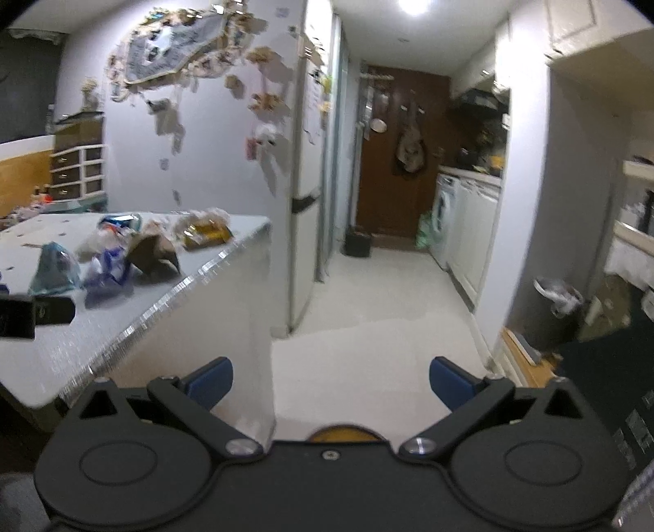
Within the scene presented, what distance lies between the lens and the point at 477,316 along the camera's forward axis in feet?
5.46

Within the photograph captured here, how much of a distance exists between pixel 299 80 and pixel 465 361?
1551 millimetres

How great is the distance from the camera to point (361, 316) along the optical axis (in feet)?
5.98

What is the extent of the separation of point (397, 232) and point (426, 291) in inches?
51.01

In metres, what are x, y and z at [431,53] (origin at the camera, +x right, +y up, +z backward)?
(0.858, 2.044, -2.032)

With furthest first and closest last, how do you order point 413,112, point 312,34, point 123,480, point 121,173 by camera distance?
1. point 413,112
2. point 121,173
3. point 312,34
4. point 123,480

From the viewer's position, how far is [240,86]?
3.538 ft

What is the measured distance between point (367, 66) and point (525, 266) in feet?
8.54

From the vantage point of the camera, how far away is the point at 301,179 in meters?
1.28

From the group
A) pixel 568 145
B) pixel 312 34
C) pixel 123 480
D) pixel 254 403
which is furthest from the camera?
pixel 312 34

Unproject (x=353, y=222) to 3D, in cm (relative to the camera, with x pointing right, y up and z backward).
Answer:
(20.8, 66.6, -327.0)

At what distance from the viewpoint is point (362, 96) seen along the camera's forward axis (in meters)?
2.61

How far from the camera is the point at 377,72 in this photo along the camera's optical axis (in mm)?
2652

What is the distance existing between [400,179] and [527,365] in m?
2.53

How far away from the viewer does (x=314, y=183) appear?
159.4cm

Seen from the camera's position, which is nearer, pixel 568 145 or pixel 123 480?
pixel 123 480

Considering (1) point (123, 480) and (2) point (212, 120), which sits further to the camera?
(2) point (212, 120)

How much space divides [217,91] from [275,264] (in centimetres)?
86.4

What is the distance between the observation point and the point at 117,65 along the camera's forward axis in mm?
1018

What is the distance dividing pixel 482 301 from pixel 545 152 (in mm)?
922

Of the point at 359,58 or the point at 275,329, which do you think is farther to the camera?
the point at 359,58

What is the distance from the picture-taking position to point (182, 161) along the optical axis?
1244 mm

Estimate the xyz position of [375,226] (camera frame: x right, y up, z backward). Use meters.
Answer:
(0.448, 0.645, -3.335)
